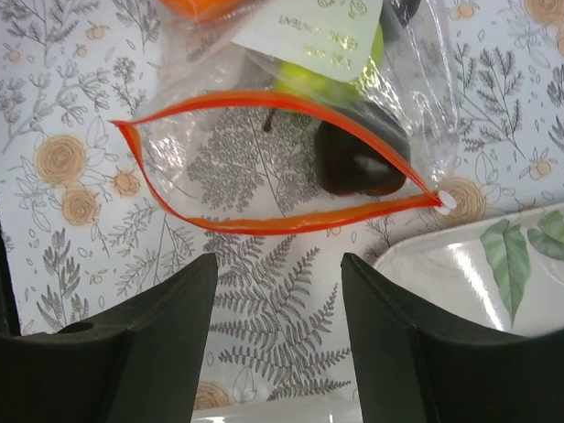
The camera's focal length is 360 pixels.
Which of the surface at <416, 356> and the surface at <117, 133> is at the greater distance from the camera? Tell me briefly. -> The more distant is the surface at <117, 133>.
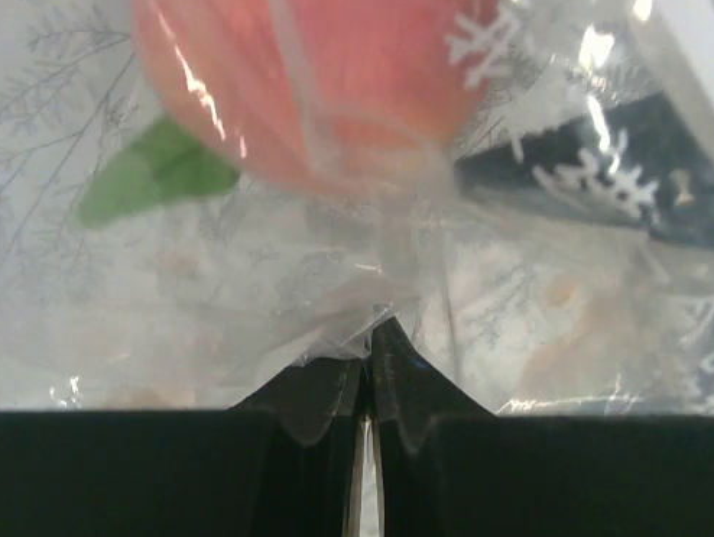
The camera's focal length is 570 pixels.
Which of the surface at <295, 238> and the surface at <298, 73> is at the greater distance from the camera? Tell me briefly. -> The more distant is the surface at <295, 238>.
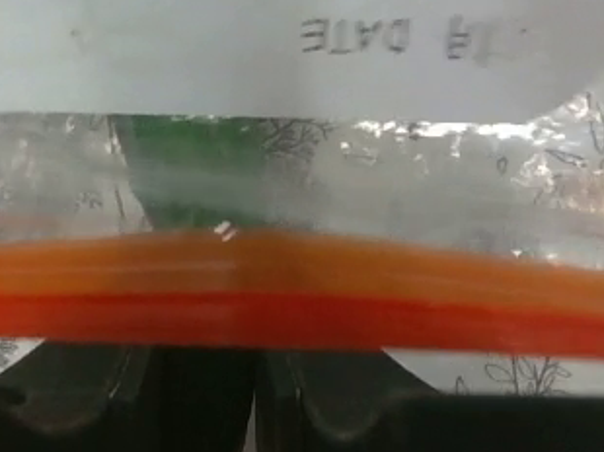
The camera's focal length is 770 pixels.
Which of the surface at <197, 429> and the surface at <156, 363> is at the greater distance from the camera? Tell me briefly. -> The more distant is the surface at <197, 429>.
